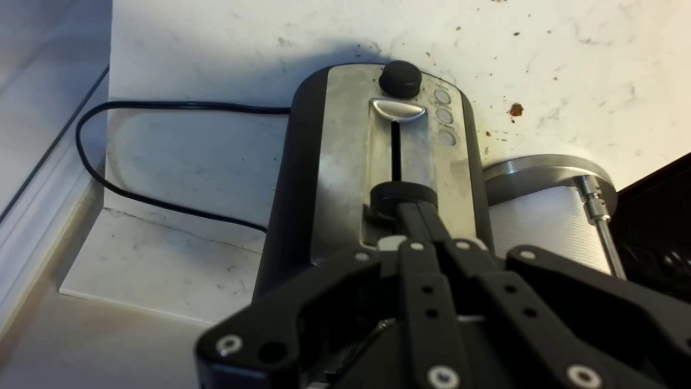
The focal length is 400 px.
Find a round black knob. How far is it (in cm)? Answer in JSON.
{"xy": [401, 76], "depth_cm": 25.5}
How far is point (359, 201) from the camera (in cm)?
20.5
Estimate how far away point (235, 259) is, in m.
0.521
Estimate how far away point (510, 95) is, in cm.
31.6
